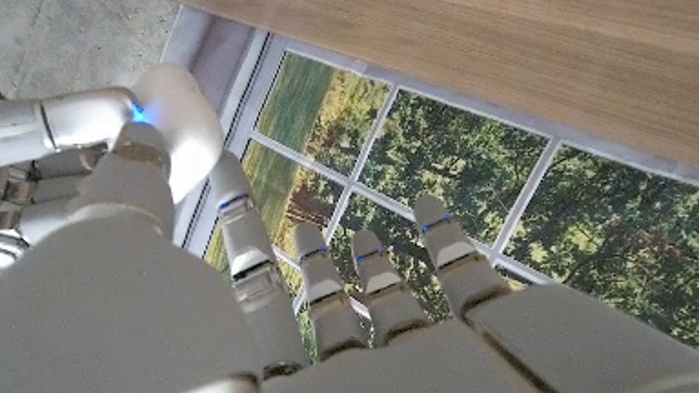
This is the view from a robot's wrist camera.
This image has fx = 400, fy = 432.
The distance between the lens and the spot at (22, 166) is 7.5 in.
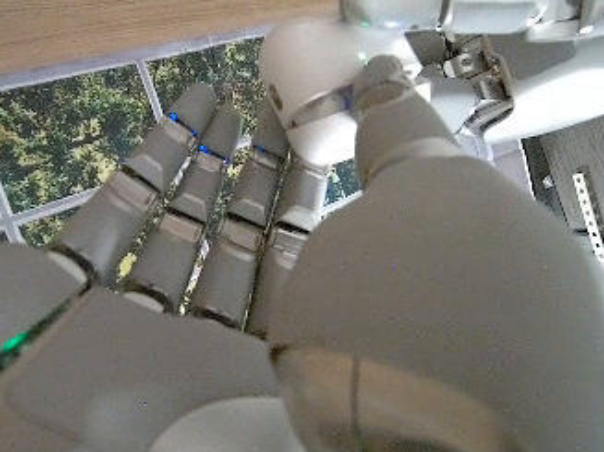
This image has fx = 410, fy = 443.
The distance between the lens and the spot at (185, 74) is 20.6 in.
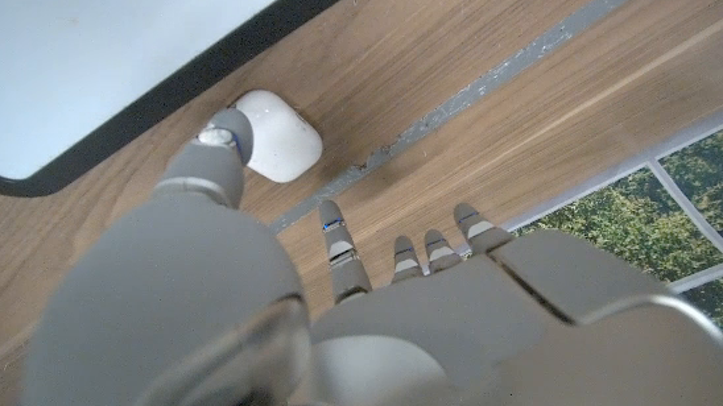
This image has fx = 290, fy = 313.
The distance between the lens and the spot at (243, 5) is 5.0 in.
